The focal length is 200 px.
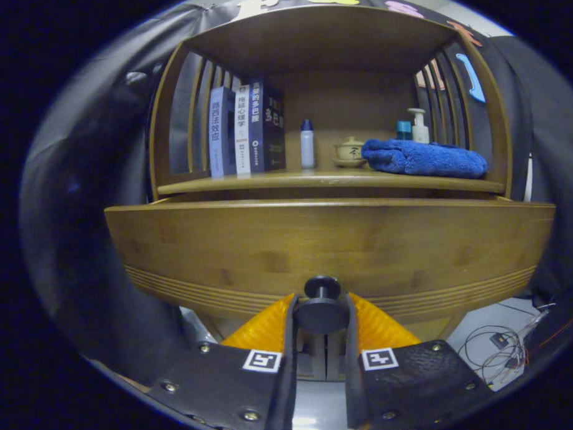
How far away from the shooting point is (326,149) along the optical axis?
21.24 inches

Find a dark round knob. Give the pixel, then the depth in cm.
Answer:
[322,306], 11.0 cm

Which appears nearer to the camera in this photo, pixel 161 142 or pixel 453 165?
pixel 453 165

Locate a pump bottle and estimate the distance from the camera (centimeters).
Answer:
[419,127], 37.5 centimeters

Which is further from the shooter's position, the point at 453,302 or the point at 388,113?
the point at 388,113

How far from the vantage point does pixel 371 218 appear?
124 millimetres

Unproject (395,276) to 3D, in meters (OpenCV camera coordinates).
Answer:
(0.079, 0.053, 0.130)

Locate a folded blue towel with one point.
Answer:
(425,158)

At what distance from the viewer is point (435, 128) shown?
35.2 cm

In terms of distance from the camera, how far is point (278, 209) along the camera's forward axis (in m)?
0.136

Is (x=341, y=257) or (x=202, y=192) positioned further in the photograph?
(x=202, y=192)

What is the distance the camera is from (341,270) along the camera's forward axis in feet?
0.449

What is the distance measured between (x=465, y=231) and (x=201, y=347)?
0.619ft

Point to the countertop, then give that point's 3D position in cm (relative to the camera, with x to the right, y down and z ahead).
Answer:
(331, 183), at (4.9, -4.0, 22.0)

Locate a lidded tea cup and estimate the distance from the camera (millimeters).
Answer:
(349, 151), 417 millimeters

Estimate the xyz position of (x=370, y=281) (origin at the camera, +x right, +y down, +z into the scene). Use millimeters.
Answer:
(60, 57, 135)

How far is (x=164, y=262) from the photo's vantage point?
17.6 cm

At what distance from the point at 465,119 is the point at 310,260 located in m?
0.392

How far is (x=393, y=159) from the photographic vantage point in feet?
0.789

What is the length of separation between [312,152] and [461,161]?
0.327 metres

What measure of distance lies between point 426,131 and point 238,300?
53.2 cm

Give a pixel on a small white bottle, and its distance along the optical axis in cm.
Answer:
(307, 144), 45.1 cm

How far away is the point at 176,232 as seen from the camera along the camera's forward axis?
0.162 meters
